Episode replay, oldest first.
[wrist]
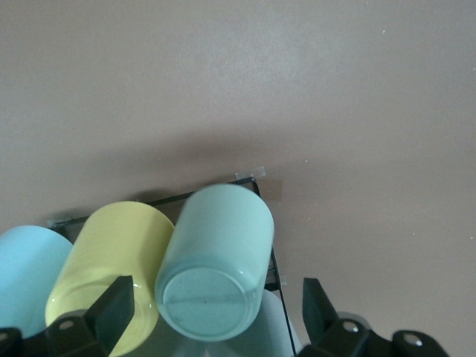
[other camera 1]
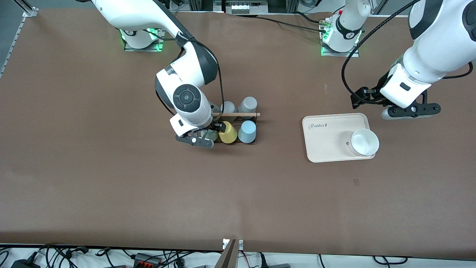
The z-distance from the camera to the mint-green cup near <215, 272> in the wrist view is 15.4 cm.
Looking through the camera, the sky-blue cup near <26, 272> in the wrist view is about 18.6 cm away.
